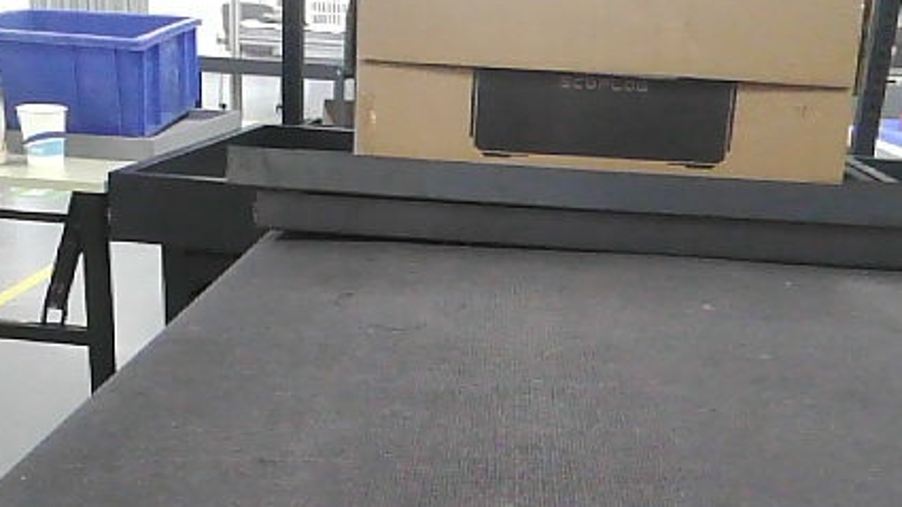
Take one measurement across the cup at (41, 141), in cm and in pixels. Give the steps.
True span ≈ 8.5 cm
Opposite edges: (41, 105), (41, 166)
Span in the image = 166 − 105 = 61 px
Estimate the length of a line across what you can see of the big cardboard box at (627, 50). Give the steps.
True span ≈ 46.6 cm
Opposite edges: (357, 38), (857, 61)
Span in the image = √((857 − 357)² + (61 − 38)²) = 501 px
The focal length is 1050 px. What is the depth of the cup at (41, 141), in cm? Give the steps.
Distance from the camera = focal length × true span / span in the image = 1050 × 8.5 / 61 = 146.3 cm
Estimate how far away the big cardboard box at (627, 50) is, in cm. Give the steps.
Distance from the camera = focal length × true span / span in the image = 1050 × 46.6 / 501 = 97.7 cm
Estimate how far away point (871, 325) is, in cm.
80.2
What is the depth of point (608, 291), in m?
0.870
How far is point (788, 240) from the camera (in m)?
0.981
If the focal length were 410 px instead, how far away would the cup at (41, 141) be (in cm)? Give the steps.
Distance from the camera = focal length × true span / span in the image = 410 × 8.5 / 61 = 57.1 cm
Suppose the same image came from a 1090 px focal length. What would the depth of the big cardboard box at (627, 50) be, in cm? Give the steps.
Distance from the camera = focal length × true span / span in the image = 1090 × 46.6 / 501 = 101.4 cm
